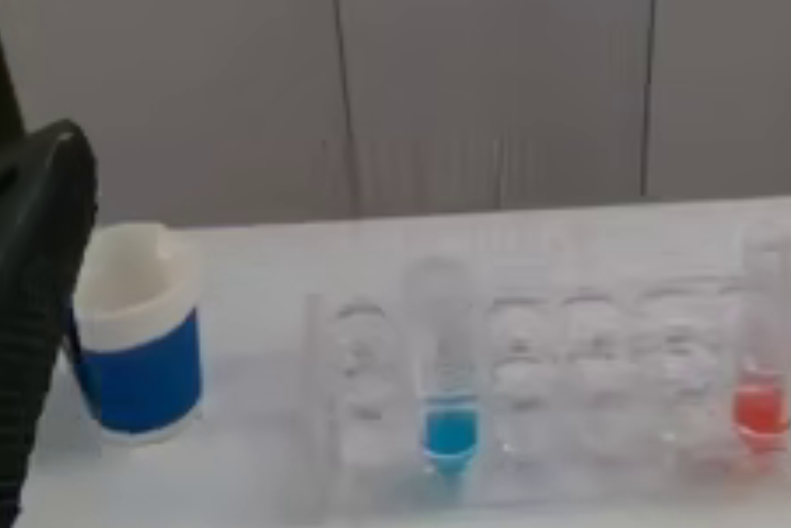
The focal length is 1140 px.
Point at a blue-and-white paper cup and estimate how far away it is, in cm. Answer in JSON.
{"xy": [138, 354], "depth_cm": 54.1}
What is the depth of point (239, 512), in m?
0.534
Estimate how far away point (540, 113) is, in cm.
151.7
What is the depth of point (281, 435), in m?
0.574
